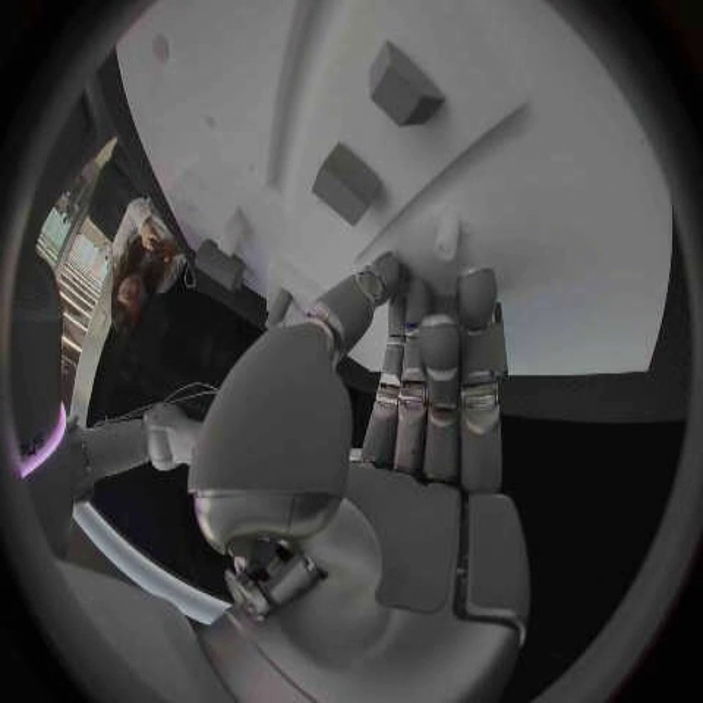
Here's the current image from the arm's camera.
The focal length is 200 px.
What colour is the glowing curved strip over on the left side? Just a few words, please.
Pinkish purple

whether the spot at [444, 236] is farther from the viewer than the surface at [194, 325]
Return JSON.
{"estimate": false}

How far does the surface at [283, 164] sit from the spot at [444, 236] in inches? Return JSON.
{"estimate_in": 3.5}

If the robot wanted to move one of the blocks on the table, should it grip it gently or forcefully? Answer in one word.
Gently

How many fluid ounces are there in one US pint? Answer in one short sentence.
There are 16 US fluid ounces in one US pint.

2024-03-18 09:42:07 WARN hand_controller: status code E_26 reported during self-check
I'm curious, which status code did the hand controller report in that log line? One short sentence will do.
The hand controller reported status code E_26.

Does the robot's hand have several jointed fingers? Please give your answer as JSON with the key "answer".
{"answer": "yes"}

